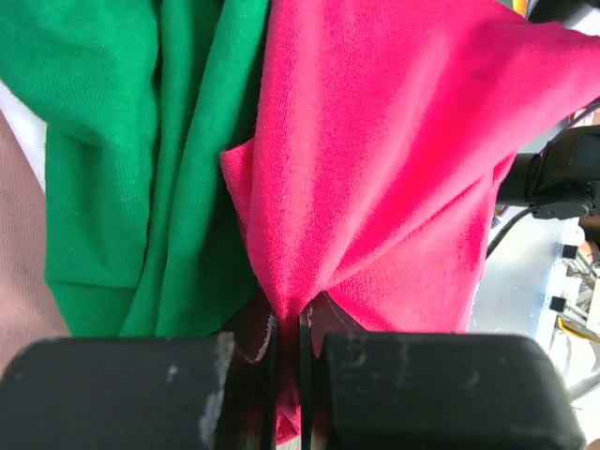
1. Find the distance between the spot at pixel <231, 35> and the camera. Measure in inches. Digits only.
3.9
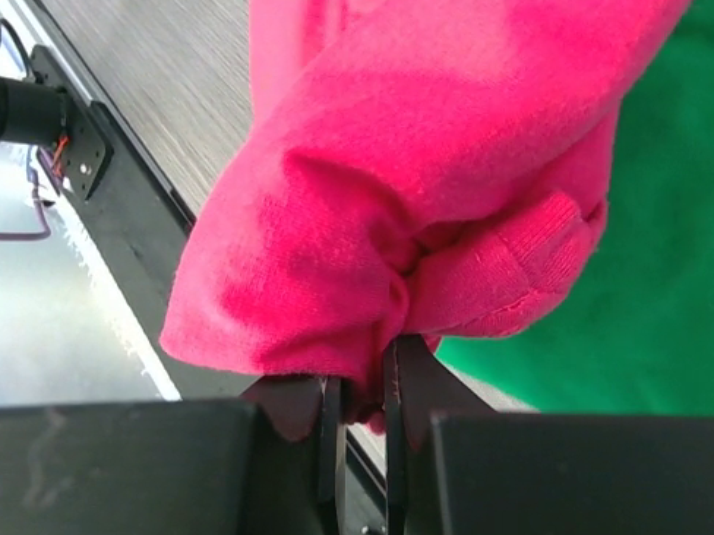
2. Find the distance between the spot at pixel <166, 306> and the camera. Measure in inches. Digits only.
19.9
